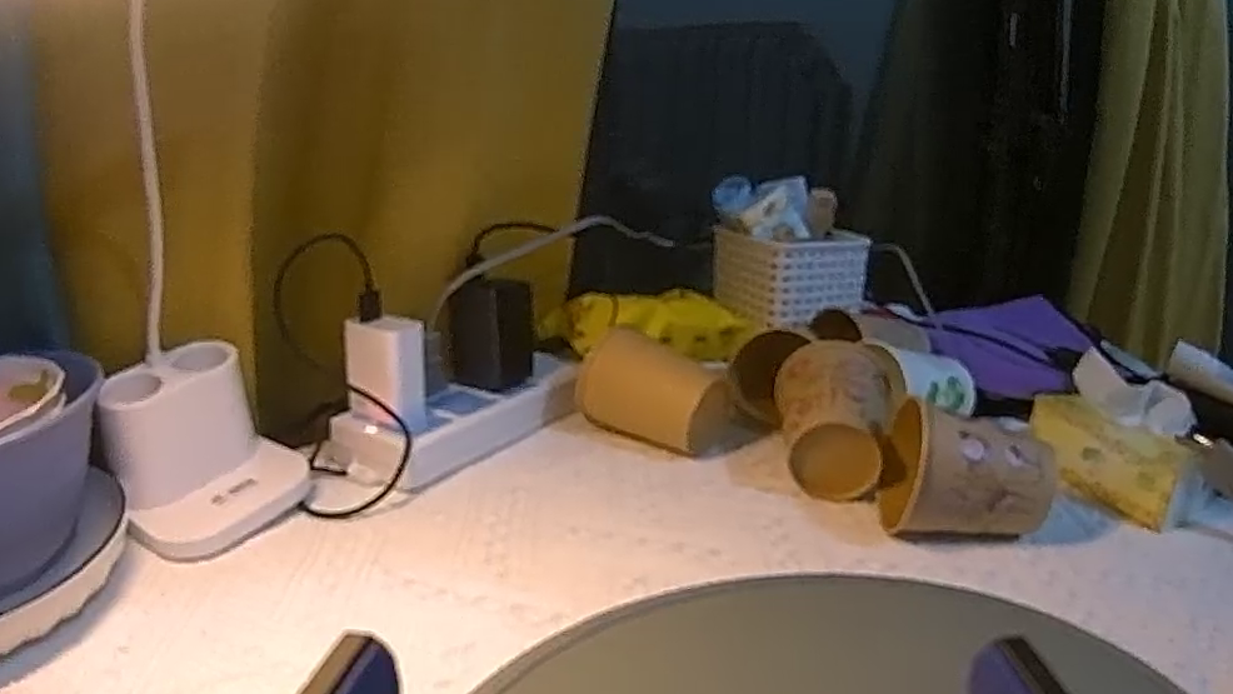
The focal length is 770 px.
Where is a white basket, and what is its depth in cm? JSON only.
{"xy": [777, 283], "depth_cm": 56.2}
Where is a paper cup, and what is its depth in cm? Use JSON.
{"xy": [971, 474], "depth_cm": 38.6}
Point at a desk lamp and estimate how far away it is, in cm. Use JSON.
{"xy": [193, 463], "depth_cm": 34.9}
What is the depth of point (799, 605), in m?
0.342
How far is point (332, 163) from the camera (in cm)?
39.2
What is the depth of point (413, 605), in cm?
31.8
